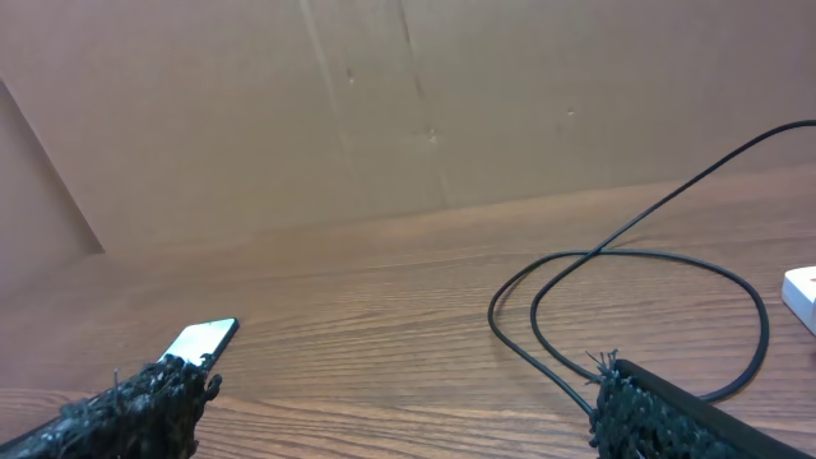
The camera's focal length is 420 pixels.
Q: whats the distance to the white adaptor block from the gripper fingers
I need it in cm. Answer in JSON.
A: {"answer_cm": 34.8}
